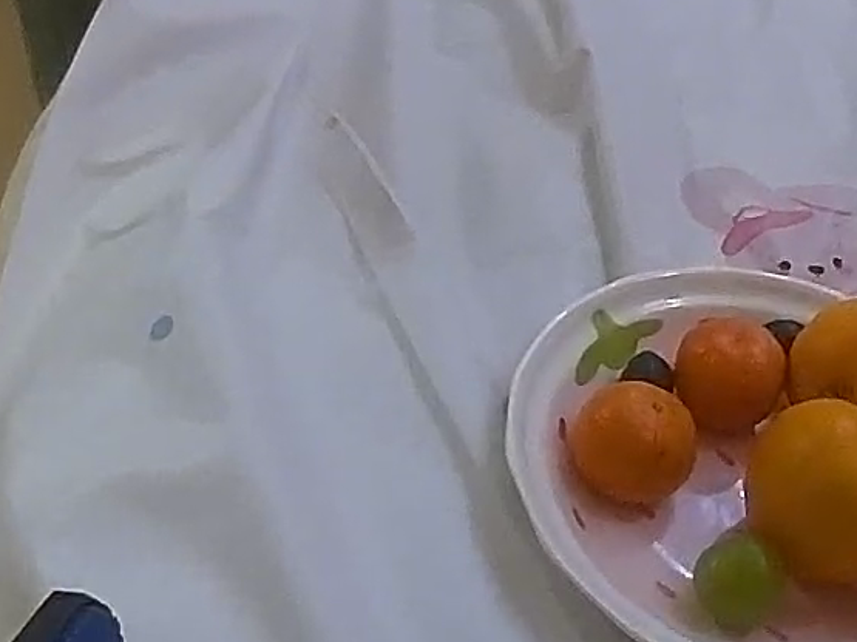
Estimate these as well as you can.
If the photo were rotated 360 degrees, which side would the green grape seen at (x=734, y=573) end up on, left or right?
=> right
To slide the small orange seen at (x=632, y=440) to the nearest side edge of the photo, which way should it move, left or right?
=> right
